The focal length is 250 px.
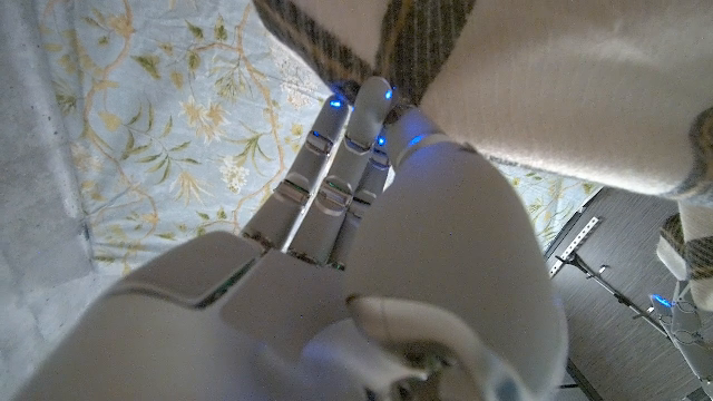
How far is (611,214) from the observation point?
166.6 centimetres

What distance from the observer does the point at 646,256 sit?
1503 millimetres

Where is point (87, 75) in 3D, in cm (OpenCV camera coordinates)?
(-59.0, -26.7, 53.3)

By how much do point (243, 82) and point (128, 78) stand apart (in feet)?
0.785

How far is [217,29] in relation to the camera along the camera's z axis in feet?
1.733

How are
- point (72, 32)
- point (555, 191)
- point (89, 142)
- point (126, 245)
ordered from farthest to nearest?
point (555, 191) → point (126, 245) → point (89, 142) → point (72, 32)

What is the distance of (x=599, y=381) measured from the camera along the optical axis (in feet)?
5.300

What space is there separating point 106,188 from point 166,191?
0.463 ft

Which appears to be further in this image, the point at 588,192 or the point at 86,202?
the point at 588,192

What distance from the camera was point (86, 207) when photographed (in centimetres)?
66.8

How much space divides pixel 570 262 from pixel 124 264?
252.8 centimetres

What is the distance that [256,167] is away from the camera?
0.685m

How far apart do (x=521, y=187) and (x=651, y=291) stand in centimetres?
140.3

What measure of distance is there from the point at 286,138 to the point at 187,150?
0.825 feet

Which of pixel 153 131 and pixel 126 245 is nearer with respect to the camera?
pixel 153 131

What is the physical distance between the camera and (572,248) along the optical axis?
1820mm

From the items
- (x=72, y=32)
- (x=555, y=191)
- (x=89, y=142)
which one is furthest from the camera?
(x=555, y=191)

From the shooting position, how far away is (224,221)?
2.453ft

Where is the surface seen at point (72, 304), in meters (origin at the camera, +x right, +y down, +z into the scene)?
(-0.836, 0.256, 0.718)

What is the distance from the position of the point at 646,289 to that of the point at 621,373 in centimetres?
51.0

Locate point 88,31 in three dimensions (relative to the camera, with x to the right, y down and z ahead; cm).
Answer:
(-55.0, -33.1, 50.0)

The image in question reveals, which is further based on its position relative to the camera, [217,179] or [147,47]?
[217,179]

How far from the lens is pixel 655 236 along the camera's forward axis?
4.850 feet
